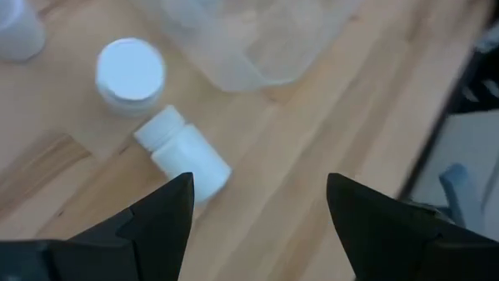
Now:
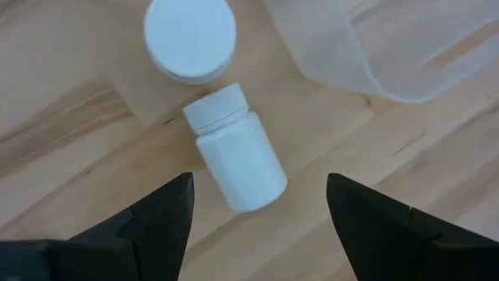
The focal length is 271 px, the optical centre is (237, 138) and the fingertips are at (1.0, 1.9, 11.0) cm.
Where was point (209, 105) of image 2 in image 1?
[155, 125]
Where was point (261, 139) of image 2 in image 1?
[201, 139]
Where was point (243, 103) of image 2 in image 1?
[180, 118]
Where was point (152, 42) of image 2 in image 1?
[107, 80]
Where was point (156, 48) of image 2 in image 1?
[111, 84]
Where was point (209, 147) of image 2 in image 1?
[164, 156]
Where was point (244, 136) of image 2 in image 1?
[188, 141]
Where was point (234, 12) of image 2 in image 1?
[160, 51]
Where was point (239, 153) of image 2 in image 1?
[188, 153]
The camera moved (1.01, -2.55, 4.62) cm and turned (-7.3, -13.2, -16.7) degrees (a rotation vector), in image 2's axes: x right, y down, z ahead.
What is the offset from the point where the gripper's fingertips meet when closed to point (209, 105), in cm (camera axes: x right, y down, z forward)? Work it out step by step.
In image 1: (155, 125)
Lens distortion: small
With the camera's turn undone = (155, 125) rotated by (7.3, 13.2, 16.7) degrees = (230, 78)
Disparity in y = 78 - 105 = -27 px
Pixels from centre = 78 - 138 = -60 px
Depth = (focal length × move down - pixels from centre × move ahead) / disparity = (271 × (-2.55) - (-60) × 4.62) / (-27) = (-691.05 - (-277.2)) / (-27) = -413.85 / (-27) = 15.3 cm
Right of the camera = (x - centre x) × depth / focal length = (209 - 237) × 15.3 / 271 = -1.6 cm
Down from the camera = (y - centre y) × depth / focal length = (105 - 138) × 15.3 / 271 = -1.9 cm
Offset = (right, down, depth) - fingertips = (-1.6, -1.9, 15.3) - (1.0, 1.9, 11.0) = (-2.6, -3.8, 4.3) cm
Between the fingers? no
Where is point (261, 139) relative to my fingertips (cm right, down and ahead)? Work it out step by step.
In image 1: (201, 139)
Lens distortion: small
With the camera's turn undone = (201, 139) rotated by (7.3, 13.2, 16.7) degrees = (269, 103)
Disparity in y = 103 - 139 = -36 px
Pixels from centre = 103 - 138 = -35 px
Depth = (focal length × move down - pixels from centre × move ahead) / disparity = (271 × (-2.55) - (-35) × 4.62) / (-36) = (-691.05 - (-161.7)) / (-36) = -529.35 / (-36) = 14.7 cm
Right of the camera = (x - centre x) × depth / focal length = (261 - 237) × 14.7 / 271 = 1.3 cm
Down from the camera = (y - centre y) × depth / focal length = (139 - 138) × 14.7 / 271 = 0.1 cm
Offset = (right, down, depth) - fingertips = (1.3, 0.1, 14.7) - (1.0, 1.9, 11.0) = (0.3, -1.8, 3.7) cm
Between the fingers? no
